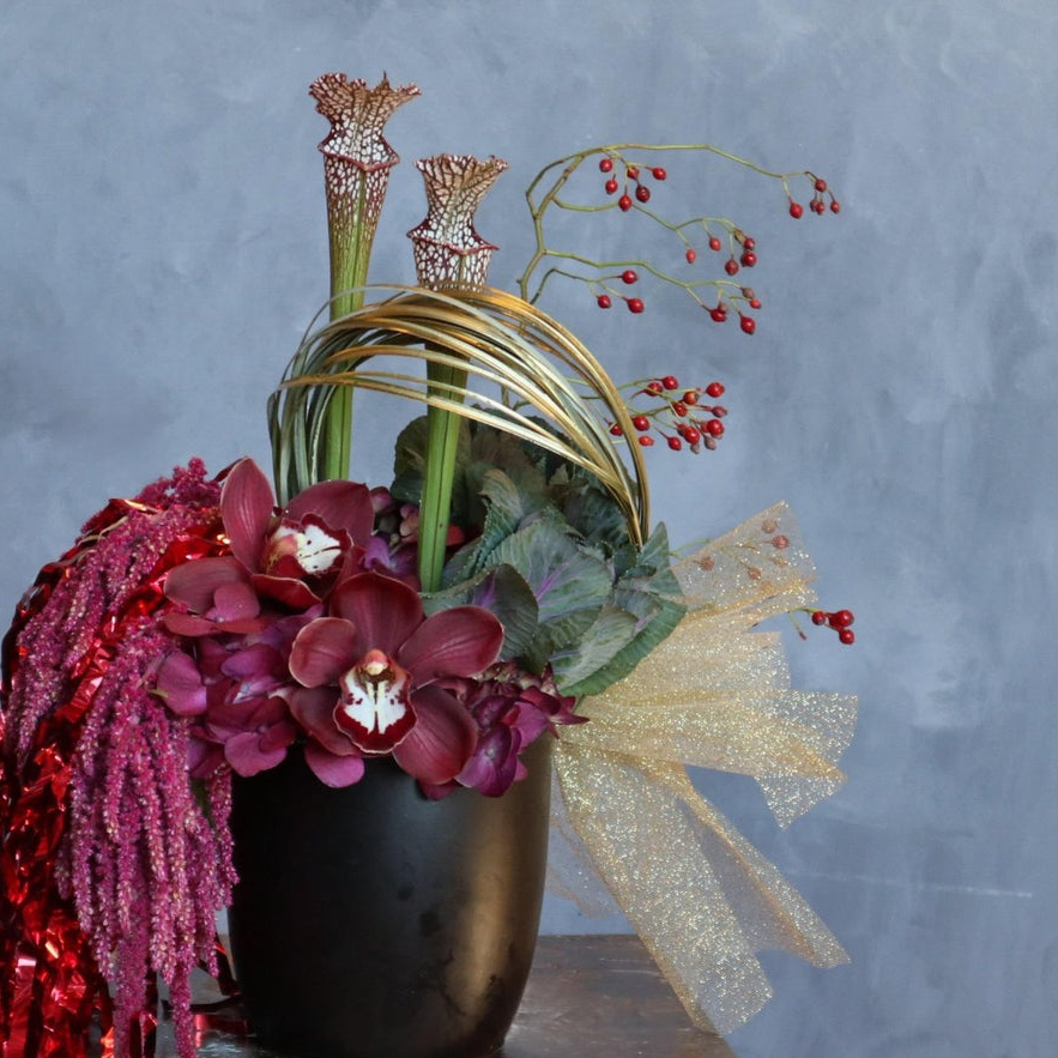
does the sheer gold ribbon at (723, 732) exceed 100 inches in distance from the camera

No.

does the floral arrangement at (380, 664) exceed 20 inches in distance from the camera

Yes.

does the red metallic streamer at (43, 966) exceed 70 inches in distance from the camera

No.

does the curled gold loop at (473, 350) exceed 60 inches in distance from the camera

No.

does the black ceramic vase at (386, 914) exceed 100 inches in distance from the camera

No.

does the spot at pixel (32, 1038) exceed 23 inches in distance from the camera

Yes.

